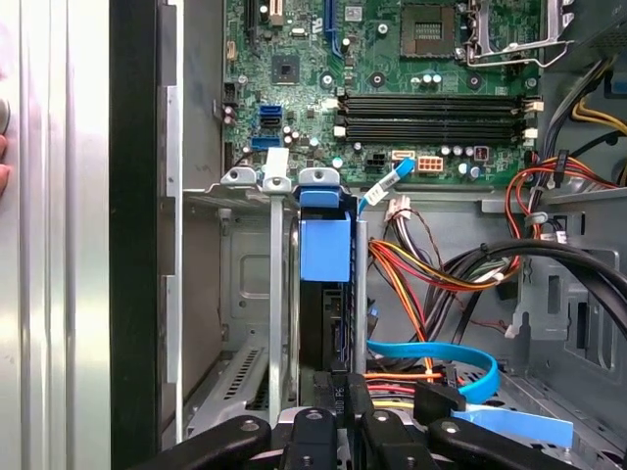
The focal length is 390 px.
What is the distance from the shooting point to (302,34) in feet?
0.986

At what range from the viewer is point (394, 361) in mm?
256

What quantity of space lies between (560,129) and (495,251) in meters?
0.134

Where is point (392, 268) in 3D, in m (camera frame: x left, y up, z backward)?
(-0.054, -0.020, -0.268)

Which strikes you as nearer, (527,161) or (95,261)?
(527,161)

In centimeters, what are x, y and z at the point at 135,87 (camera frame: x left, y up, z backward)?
(6.9, 5.9, -14.9)

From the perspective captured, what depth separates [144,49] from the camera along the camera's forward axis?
0.148m

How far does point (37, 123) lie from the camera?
32.6 centimetres

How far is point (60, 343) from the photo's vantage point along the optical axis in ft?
1.090

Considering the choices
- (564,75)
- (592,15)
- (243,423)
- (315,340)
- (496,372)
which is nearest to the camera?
(243,423)

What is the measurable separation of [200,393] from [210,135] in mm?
174

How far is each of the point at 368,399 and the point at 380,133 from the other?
0.221m

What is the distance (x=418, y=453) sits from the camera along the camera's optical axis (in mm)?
87

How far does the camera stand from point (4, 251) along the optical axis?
330 millimetres

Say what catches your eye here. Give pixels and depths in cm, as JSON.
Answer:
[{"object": "disk", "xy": [322, 324], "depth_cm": 17.1}]

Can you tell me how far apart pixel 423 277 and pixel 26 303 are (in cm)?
33.1

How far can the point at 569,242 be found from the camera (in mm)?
258

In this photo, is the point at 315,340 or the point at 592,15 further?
the point at 592,15
